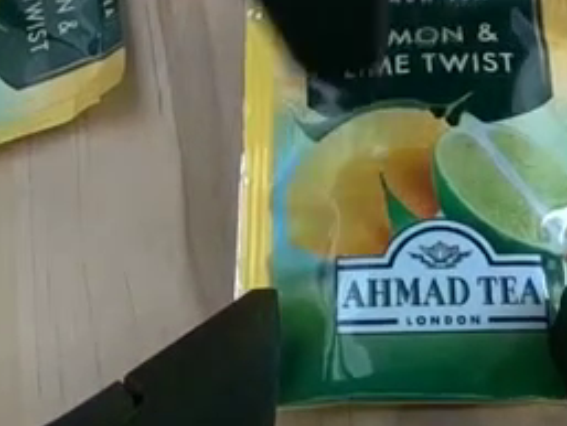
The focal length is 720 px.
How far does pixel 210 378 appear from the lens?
0.250 feet

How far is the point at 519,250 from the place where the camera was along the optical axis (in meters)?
0.106

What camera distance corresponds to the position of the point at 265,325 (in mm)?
95

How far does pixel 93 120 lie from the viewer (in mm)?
152

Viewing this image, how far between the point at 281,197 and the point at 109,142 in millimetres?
49

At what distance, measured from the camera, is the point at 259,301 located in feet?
0.331

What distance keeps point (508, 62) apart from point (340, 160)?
3.3cm

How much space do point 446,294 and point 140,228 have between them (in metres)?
0.063

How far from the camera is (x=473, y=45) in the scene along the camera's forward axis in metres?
0.119

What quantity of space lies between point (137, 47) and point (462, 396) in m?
0.100

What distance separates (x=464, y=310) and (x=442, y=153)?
26 mm

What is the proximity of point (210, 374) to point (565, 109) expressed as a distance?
7.3cm

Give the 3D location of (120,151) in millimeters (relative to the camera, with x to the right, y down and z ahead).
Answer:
(-32, -13, 148)

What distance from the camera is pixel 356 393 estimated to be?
0.106 metres

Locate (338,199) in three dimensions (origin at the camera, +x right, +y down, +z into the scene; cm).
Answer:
(0.9, -0.2, 11.5)

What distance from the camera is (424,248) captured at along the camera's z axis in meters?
0.109

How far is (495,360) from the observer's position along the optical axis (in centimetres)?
10.2

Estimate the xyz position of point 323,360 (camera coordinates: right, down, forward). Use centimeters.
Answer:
(0.6, 2.2, 10.8)
